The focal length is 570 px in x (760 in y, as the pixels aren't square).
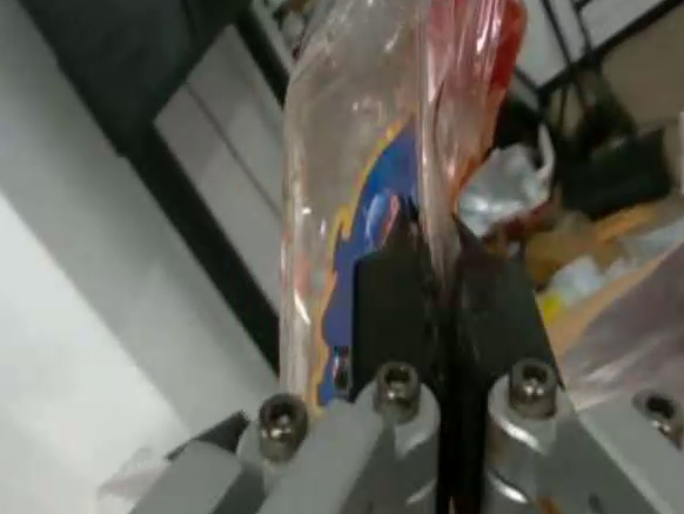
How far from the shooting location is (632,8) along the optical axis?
2.704 meters

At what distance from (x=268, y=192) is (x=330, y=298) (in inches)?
42.82

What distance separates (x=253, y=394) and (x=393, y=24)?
0.919 m

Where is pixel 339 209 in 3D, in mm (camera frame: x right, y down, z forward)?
(-1, -10, 161)

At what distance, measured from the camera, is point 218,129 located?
1.137 metres

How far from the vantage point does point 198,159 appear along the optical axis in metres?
1.058

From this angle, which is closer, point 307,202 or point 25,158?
point 307,202

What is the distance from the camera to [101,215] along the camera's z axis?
33.41 inches

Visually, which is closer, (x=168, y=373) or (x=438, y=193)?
(x=438, y=193)

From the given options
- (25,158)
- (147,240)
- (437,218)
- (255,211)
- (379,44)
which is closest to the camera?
(437,218)

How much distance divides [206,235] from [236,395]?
235 mm

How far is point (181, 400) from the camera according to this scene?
2.893ft

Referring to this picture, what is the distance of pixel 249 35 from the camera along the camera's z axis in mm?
1284

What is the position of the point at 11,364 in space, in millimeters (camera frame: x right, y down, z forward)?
(-473, 115, 849)

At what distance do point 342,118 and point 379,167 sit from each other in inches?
0.74

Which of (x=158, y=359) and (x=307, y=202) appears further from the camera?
(x=158, y=359)

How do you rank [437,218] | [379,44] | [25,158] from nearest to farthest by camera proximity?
[437,218] → [379,44] → [25,158]

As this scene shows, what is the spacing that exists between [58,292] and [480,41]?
2.508ft

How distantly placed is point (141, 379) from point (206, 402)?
120mm

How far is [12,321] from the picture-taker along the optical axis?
0.815 meters

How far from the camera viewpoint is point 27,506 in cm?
99.5

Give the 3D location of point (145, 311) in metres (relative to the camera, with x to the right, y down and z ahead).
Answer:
(-0.291, 0.060, 0.869)

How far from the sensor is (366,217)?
15.2 centimetres
